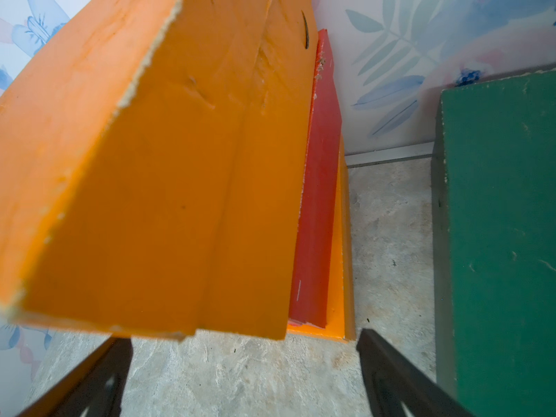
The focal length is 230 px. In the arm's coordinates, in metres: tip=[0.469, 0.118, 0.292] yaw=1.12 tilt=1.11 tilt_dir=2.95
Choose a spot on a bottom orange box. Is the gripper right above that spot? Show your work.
Bottom orange box: pixel (340, 320)
Spot straight below the gripper: (252, 342)
Gap right in the picture: about 0.014 m
Gap up in the picture: about 0.030 m
Picture right, in the arm's axes = (cos(yaw), sin(yaw)) = (cos(1.12), sin(1.12)) = (0.436, 0.900)
Picture up, in the arm's axes = (-sin(yaw), cos(yaw)) = (-0.900, 0.436)
Move = gap right * picture right + gap up * picture up = 0.014 * (0.436, 0.900) + 0.030 * (-0.900, 0.436) = (-0.021, 0.026) m
New position = tip + move = (0.469, 0.118) + (-0.021, 0.026) = (0.448, 0.144) m
Length of the move = sqrt((-0.021)^2 + 0.026^2) = 0.033 m
Lined up (within 0.02 m)? 0.033 >= 0.02, so no
